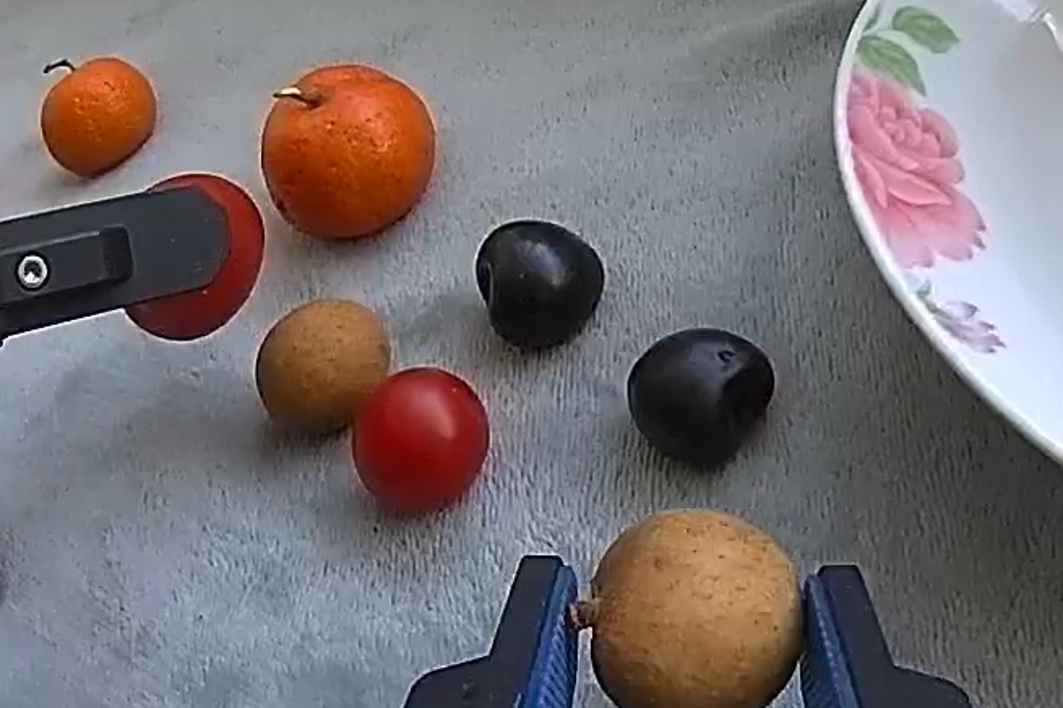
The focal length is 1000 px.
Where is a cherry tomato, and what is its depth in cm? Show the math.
Pixel: (422, 431)
Endpoints: (420, 367), (420, 512)
Apparent span = 512 − 367 = 145 px
Actual span ≈ 2.5 cm
Distance = focal length × actual span / apparent span = 1000 × 2.5 / 145 = 17.2 cm
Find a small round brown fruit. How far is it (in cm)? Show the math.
Pixel: (692, 614)
Endpoints: (594, 576), (793, 669)
Apparent span = √((793 − 594)² + (669 − 576)²) = 220 px
Actual span ≈ 2.5 cm
Distance = focal length × actual span / apparent span = 1000 × 2.5 / 220 = 11.4 cm
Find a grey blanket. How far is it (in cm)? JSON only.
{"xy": [224, 643], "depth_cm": 16.3}
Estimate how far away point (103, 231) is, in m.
0.14
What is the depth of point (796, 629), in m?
0.11
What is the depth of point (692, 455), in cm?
16.4
